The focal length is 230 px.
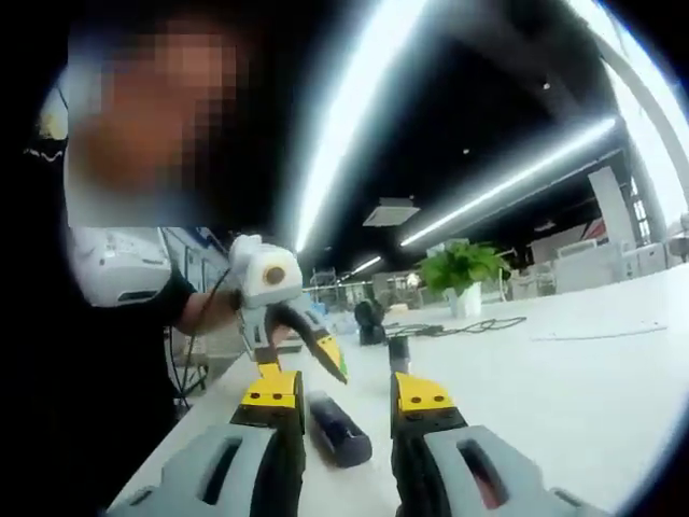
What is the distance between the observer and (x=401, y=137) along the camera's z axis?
2572 mm

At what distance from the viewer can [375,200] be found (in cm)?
421.3

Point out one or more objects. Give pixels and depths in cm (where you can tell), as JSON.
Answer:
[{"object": "black cord", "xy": [474, 325]}, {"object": "potted plant", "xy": [463, 269], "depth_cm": 81.5}, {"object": "bottle", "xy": [337, 431], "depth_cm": 14.2}, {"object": "cap", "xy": [398, 353], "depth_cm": 25.9}]

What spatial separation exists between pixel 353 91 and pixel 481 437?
2497mm

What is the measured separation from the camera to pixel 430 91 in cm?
179.9

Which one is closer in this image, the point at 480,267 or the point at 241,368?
the point at 241,368

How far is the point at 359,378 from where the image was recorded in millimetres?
365

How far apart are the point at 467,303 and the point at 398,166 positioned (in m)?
2.910

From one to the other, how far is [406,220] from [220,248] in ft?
13.935

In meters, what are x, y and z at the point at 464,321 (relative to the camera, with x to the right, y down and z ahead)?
(0.391, 0.198, 0.743)

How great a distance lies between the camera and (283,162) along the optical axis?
2.786 m

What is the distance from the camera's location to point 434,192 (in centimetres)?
392.6

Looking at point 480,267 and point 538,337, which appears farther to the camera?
point 480,267

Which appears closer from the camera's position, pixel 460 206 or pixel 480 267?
pixel 480 267

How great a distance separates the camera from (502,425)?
128 mm

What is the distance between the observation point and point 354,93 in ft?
5.942

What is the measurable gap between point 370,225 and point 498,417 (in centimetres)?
502.1

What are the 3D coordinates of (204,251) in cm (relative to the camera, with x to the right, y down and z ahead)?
(-282.1, -28.1, 356.1)
